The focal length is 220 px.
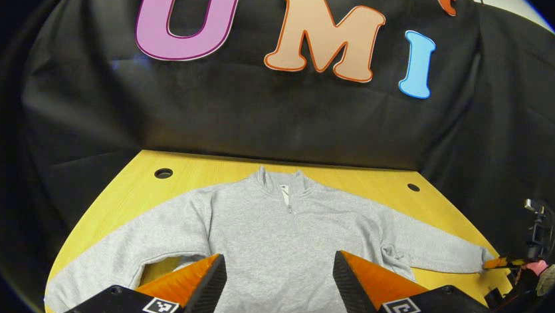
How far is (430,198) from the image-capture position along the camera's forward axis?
1.933 feet

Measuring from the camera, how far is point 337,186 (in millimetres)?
599

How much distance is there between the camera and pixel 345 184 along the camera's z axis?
621mm

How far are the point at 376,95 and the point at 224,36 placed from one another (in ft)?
1.542

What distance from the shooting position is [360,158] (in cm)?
68.7

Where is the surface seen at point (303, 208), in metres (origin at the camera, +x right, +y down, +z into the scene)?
(0.062, 0.139, 0.490)

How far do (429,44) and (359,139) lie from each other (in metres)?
0.463

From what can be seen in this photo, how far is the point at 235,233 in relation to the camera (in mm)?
392

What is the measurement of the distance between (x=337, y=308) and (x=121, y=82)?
30.92 inches

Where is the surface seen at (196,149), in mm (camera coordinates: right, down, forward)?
(-252, -26, 627)

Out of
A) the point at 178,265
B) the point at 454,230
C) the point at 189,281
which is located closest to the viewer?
the point at 189,281

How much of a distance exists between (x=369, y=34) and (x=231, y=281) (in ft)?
2.385

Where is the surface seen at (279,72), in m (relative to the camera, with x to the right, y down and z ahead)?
(0.004, -0.250, 0.517)

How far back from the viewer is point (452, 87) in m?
0.547

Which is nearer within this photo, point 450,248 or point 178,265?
point 178,265

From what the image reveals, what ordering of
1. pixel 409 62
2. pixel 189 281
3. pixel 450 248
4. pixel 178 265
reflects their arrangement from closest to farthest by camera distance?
pixel 189 281
pixel 178 265
pixel 450 248
pixel 409 62

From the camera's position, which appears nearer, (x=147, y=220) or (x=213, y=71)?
(x=147, y=220)

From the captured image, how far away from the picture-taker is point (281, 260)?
1.134 feet

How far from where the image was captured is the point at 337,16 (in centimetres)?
43.0

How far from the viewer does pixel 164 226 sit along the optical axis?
0.358 metres

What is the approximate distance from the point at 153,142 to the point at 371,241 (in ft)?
2.237

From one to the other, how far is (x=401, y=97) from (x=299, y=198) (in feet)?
1.585
